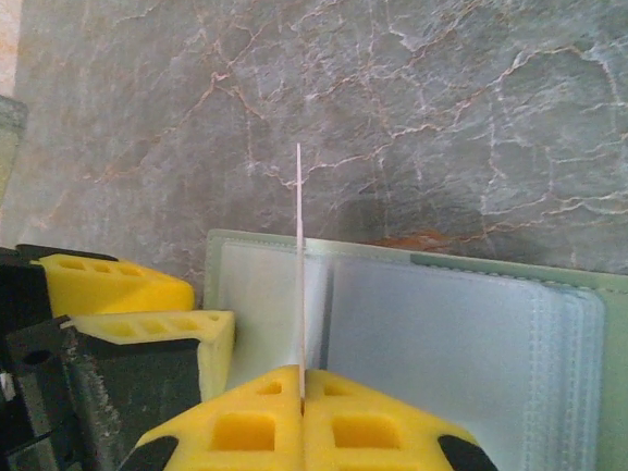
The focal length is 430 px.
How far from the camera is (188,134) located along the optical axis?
208 millimetres

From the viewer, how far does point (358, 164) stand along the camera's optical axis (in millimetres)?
135

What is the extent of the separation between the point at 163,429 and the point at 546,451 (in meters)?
0.081

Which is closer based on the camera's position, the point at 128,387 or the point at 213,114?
the point at 128,387

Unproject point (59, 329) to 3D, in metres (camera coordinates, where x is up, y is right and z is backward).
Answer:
(-0.026, -0.070, -0.115)

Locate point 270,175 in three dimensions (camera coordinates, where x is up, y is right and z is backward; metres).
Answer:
(0.023, -0.017, -0.164)

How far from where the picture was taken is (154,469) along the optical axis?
0.057m

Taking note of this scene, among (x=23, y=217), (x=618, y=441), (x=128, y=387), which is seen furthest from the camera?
(x=23, y=217)

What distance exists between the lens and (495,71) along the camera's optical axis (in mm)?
107

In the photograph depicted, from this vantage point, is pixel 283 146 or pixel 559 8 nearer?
pixel 559 8

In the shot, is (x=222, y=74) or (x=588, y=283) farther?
(x=222, y=74)

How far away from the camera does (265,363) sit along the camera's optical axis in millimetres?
155

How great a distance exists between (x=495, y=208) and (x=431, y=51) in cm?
4.8

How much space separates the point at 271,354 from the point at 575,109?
11.7 cm

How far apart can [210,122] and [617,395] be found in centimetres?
17.6

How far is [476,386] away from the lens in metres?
0.104

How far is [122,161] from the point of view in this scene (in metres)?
0.262

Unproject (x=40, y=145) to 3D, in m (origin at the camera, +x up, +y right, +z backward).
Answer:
(0.087, -0.262, -0.398)

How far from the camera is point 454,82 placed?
0.114 meters

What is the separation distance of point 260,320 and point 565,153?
11.1 cm

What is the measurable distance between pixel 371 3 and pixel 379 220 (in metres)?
0.069

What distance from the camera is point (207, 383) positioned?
0.136 m

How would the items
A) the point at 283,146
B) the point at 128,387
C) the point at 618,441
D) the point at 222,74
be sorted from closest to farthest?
the point at 618,441 → the point at 128,387 → the point at 283,146 → the point at 222,74
